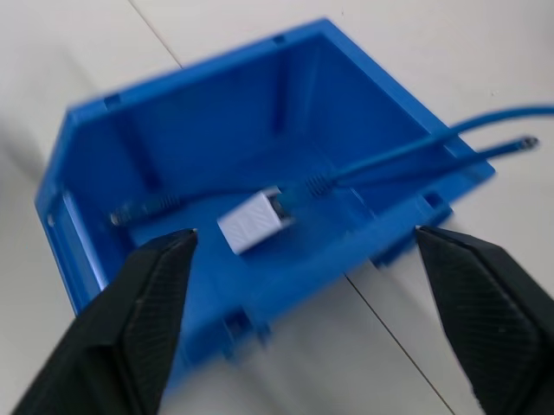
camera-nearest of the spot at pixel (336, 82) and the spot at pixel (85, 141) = spot at pixel (85, 141)
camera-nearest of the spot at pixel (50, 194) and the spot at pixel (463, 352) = spot at pixel (463, 352)
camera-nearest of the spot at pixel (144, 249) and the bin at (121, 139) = spot at pixel (144, 249)
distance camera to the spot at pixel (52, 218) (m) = 0.172
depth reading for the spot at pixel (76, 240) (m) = 0.161
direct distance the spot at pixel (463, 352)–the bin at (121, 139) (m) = 0.176
